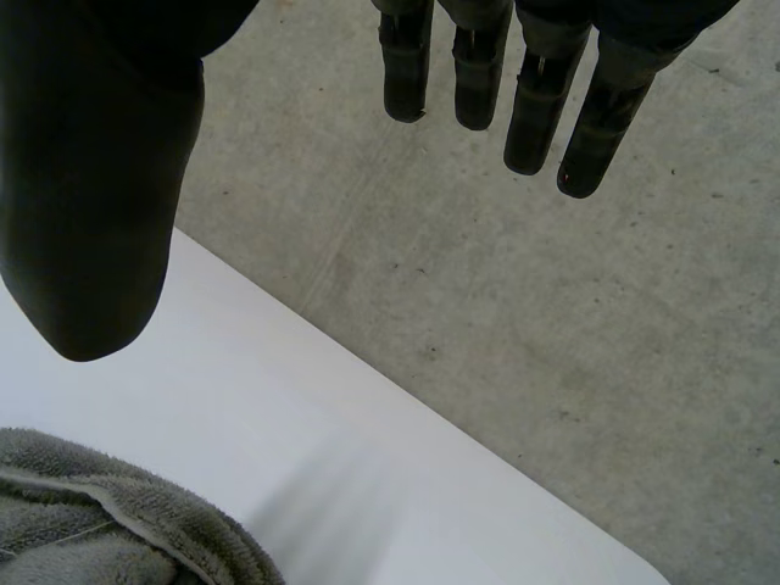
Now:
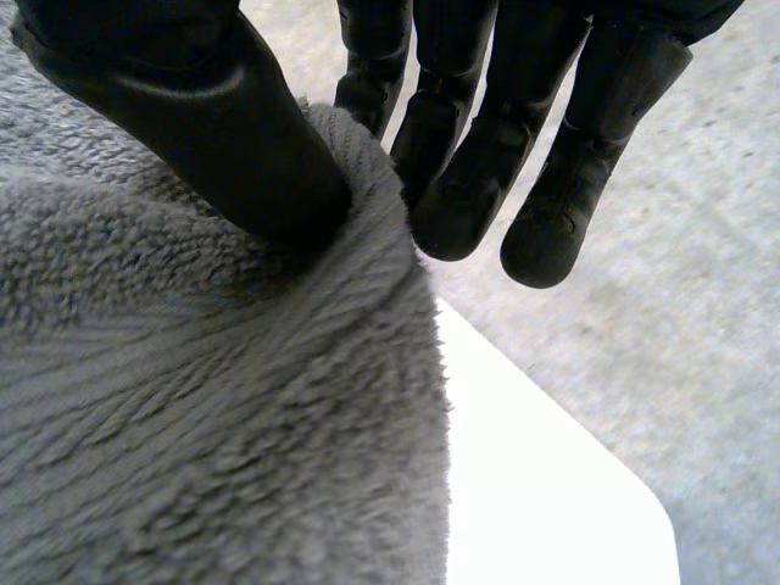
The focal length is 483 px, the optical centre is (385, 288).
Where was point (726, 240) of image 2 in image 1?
[668, 319]
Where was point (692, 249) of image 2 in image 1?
[642, 329]
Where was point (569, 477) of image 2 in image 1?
[579, 565]
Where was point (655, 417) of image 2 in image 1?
[641, 489]
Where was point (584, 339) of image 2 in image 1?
[563, 423]
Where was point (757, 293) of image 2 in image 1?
[703, 361]
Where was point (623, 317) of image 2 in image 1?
[595, 398]
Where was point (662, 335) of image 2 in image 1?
[632, 410]
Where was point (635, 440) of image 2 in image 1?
[628, 516]
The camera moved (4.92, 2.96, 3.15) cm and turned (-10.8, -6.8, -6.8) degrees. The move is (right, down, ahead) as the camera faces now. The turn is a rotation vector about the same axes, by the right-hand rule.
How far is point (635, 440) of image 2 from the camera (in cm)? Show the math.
In image 1: (628, 516)
Lens distortion: small
Corrected for the turn = (628, 516) rotated by (10.8, 6.8, 6.8) degrees = (659, 453)
Parallax in x = 659 - 635 = 24 px
Pixels from centre = 659 - 385 = 274 px
Depth = (focal length · move right - pixels from centre · move ahead) / parallax = (483 · 4.92 - 274 · 3.15) / 24 = (2376.36 - 863.1) / 24 = 1513.26 / 24 = 63.1 cm
